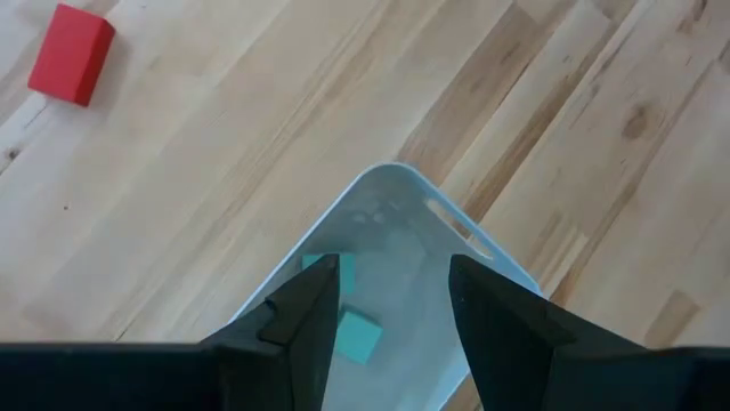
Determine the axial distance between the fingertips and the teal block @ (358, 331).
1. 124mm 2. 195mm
1. 124mm
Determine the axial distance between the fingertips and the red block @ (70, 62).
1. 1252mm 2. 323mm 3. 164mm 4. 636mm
3. 164mm
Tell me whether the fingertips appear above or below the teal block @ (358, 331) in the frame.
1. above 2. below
1. above
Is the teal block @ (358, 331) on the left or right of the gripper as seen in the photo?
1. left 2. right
1. left
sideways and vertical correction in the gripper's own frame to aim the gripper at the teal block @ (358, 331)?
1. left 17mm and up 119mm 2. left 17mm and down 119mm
2. left 17mm and down 119mm
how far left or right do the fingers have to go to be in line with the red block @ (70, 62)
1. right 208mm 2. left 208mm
2. left 208mm
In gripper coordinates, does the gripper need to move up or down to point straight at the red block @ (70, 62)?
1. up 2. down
1. up
